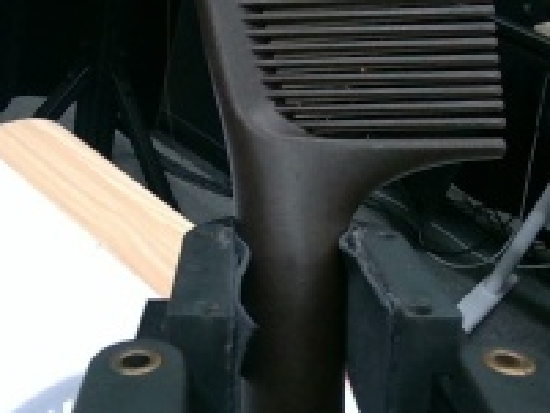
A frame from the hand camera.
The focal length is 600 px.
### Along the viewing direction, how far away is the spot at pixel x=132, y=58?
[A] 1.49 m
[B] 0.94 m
A

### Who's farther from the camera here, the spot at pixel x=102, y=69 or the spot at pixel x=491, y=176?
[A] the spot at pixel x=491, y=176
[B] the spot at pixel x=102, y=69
A

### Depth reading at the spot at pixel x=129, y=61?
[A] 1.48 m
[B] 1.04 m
A

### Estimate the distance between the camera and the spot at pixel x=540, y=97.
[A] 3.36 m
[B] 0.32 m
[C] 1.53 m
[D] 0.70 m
C

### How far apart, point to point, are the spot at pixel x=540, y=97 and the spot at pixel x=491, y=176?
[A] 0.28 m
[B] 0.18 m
A

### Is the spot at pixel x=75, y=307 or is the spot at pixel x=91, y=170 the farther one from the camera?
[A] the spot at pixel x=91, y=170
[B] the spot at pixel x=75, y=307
A

